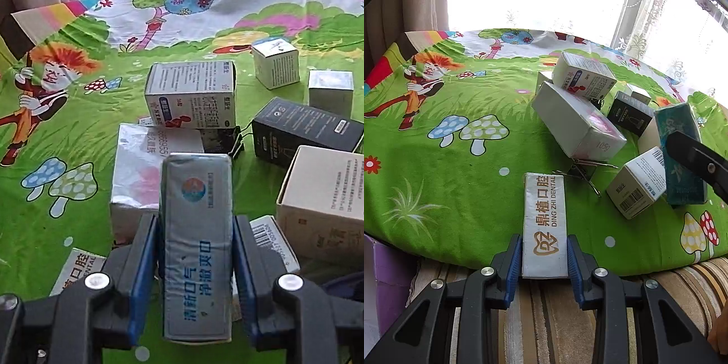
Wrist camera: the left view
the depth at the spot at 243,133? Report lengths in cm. Approximately 28.4 cm.
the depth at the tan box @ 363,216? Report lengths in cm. Approximately 13.9 cm.
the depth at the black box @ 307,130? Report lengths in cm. Approximately 20.8 cm.
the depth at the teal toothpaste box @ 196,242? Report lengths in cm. Approximately 10.8 cm.
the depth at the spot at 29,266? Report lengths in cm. Approximately 23.1 cm.
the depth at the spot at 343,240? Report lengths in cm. Approximately 15.3 cm.
